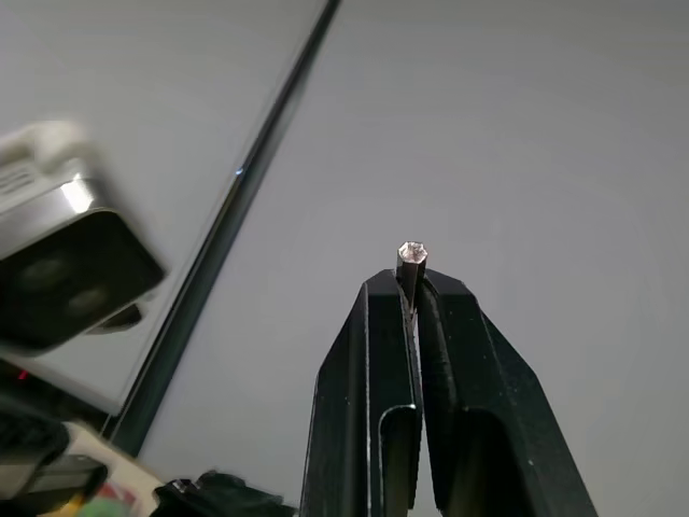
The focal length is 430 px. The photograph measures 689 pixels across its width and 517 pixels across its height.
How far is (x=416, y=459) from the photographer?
0.061 meters

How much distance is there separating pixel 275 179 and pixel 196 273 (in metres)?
0.239

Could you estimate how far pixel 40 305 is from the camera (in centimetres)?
10.9

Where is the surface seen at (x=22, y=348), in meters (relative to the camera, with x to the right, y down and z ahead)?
(-0.085, 0.024, 0.113)

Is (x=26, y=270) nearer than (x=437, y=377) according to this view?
No

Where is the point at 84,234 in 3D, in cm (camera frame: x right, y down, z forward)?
(-6.4, -0.6, 10.7)

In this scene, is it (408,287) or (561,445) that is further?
(408,287)

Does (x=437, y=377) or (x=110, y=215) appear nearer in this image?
(x=437, y=377)

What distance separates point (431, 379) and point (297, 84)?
0.902 metres

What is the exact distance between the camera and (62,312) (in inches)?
4.49

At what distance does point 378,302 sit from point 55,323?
9.2 centimetres

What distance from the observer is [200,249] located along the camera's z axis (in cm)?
82.3

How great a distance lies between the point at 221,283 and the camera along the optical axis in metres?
0.816

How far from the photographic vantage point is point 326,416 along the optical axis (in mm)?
62

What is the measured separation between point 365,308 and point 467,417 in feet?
0.085

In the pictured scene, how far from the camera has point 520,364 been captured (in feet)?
0.221

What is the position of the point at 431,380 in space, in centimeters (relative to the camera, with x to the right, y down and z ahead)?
(1.5, 2.0, 6.9)

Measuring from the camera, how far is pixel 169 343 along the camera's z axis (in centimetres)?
80.2

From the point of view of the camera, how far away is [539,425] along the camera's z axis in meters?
0.060
